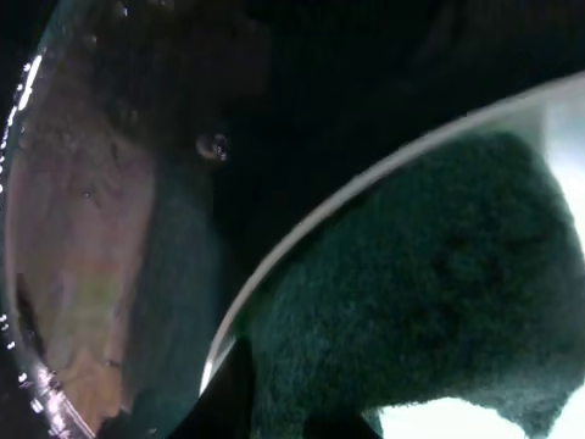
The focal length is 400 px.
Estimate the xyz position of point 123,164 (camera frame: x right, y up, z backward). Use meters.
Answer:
(-0.034, 0.011, -0.077)

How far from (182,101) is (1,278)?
2.51 inches

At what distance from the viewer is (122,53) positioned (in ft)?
0.229

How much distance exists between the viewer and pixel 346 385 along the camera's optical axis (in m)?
0.068

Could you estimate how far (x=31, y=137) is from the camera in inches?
2.99

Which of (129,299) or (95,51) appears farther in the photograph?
(129,299)

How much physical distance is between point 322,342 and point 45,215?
6.4cm

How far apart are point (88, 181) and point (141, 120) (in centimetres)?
1.8

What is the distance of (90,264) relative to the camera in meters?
0.088

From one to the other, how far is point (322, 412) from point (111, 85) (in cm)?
6.8

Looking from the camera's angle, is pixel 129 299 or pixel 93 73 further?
pixel 129 299

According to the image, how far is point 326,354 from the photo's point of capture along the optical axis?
0.071m

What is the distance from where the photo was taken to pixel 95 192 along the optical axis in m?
0.080

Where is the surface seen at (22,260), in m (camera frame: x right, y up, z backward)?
(-0.063, -0.009, -0.088)

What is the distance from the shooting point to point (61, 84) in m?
0.072

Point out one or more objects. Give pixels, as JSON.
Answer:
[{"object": "dark green sponge", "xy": [432, 281]}]

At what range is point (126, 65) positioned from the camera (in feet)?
0.231

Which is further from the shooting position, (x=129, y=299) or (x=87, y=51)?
(x=129, y=299)
